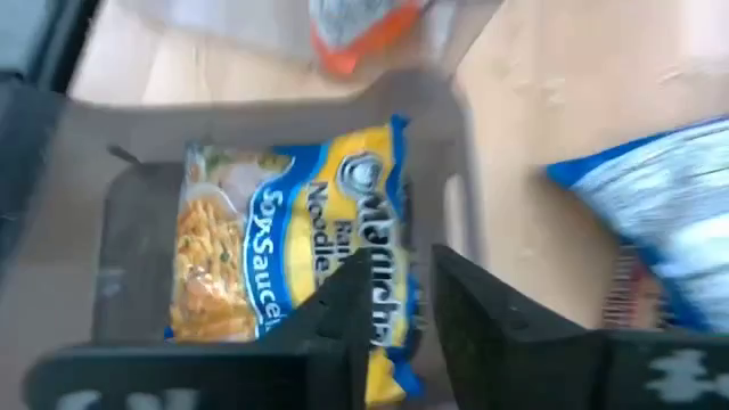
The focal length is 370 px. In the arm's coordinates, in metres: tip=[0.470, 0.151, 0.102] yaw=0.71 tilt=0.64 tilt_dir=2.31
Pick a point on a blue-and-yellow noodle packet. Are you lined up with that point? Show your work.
Blue-and-yellow noodle packet: at (289, 205)
Spot straight below the gripper: (389, 277)
Gap right in the picture ~ -0.041 m
Gap up in the picture ~ 0.030 m
Picture right, in the arm's axes = (cos(yaw), sin(yaw)) = (cos(0.71), sin(0.71)) = (0.758, 0.652)
Picture up, in the arm's axes = (-sin(yaw), cos(yaw)) = (-0.652, 0.758)
Move = gap right * picture right + gap up * picture up = -0.041 * (0.758, 0.652) + 0.030 * (-0.652, 0.758) = (-0.051, -0.004) m
Target = tip + move = (0.470, 0.151) + (-0.051, -0.004) = (0.419, 0.147) m
Distance to move = sqrt((-0.051)**2 + (-0.004)**2) = 0.051 m
Lined up (within 0.02 m)? 0.051 >= 0.02, so no
